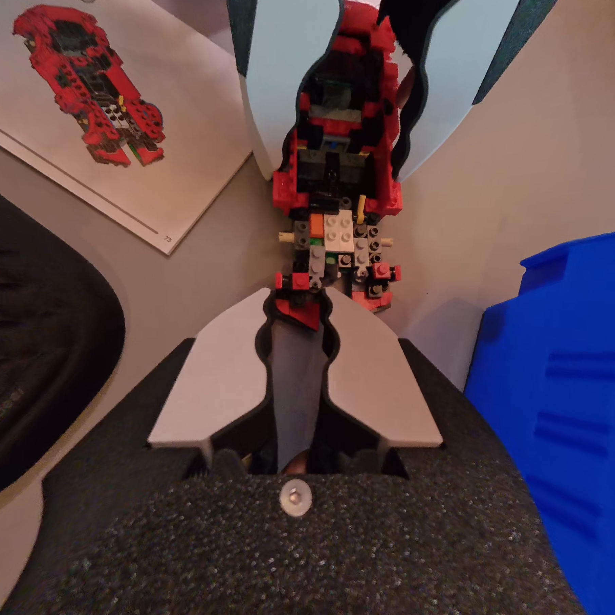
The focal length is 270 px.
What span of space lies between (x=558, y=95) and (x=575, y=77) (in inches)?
1.04

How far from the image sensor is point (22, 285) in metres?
0.116

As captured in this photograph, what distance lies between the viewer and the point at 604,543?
0.247 feet

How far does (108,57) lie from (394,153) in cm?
17.6

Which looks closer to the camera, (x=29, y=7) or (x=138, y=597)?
(x=138, y=597)

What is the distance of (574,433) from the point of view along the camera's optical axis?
9.3 cm

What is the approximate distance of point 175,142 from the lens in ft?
0.512

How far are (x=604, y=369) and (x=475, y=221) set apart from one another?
0.117 m

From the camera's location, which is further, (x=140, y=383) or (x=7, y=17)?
(x=7, y=17)

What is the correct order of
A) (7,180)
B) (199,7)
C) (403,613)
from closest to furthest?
1. (403,613)
2. (7,180)
3. (199,7)

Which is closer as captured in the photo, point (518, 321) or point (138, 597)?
point (138, 597)

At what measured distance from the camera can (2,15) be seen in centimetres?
15.1

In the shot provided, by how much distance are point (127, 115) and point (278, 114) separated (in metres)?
0.101

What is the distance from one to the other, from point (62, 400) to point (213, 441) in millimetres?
101

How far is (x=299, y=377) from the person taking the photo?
147 millimetres

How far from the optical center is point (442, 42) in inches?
3.92

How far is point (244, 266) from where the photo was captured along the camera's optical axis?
15.2 centimetres

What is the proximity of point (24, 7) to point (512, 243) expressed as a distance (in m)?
0.325

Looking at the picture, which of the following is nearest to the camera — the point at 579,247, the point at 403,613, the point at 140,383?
the point at 403,613

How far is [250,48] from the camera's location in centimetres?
9.7

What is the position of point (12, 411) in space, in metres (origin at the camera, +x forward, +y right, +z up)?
(0.107, -0.120, -0.042)

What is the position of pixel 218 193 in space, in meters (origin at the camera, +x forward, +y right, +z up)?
(0.154, -0.051, 0.065)

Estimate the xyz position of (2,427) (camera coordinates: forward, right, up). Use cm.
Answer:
(10.6, -12.3, -4.8)
